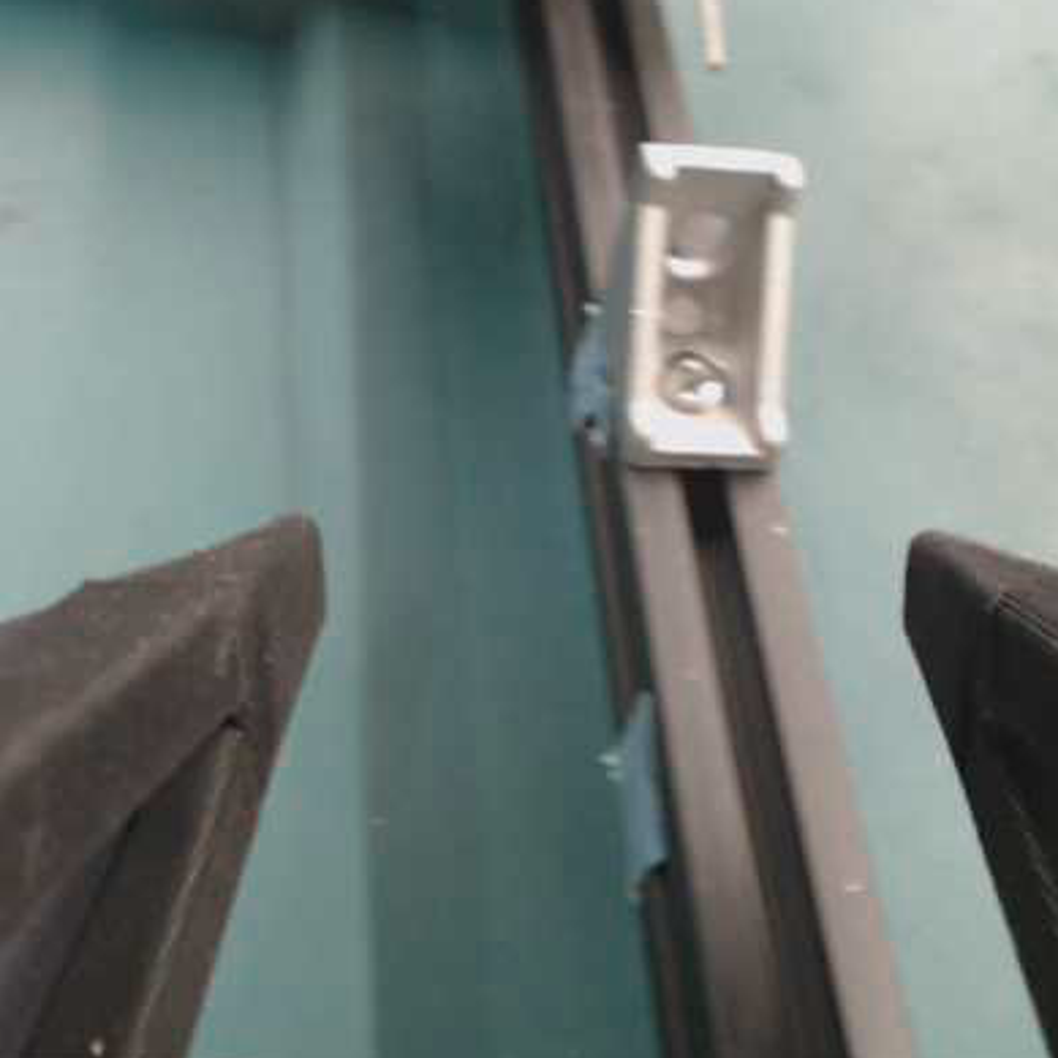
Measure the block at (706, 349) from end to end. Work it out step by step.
Real span ≈ 3.8 cm
Edge pixels: (699, 465), (720, 147)
Apparent span = √((720 - 699)² + (465 - 147)²) = 319 px
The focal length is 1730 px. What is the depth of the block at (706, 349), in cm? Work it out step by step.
Depth = focal length × real span / apparent span = 1730 × 3.8 / 319 = 20.6 cm
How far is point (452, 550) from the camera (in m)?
0.239
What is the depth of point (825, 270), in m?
0.298
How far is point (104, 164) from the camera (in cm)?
28.0
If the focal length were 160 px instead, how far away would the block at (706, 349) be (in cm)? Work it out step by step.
Depth = focal length × real span / apparent span = 160 × 3.8 / 319 = 1.9 cm
